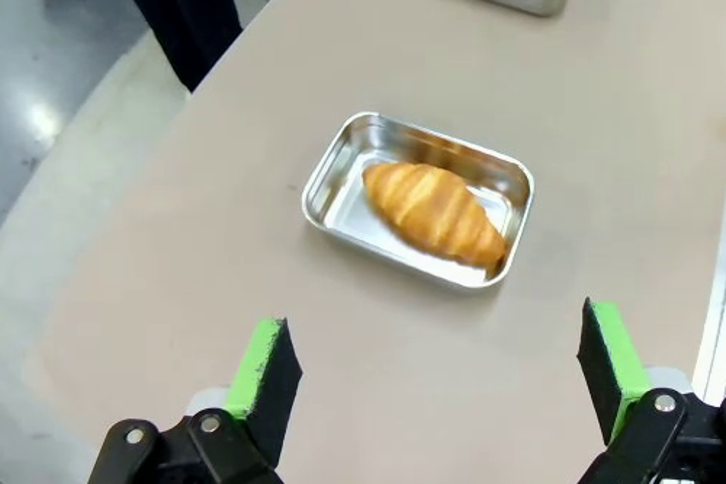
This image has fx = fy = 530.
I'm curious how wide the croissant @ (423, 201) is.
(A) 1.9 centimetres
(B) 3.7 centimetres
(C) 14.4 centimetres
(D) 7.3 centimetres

(D) 7.3 centimetres

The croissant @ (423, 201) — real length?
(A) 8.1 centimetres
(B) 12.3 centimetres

(B) 12.3 centimetres

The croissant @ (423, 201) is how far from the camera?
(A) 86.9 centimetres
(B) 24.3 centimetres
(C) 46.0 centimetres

(C) 46.0 centimetres

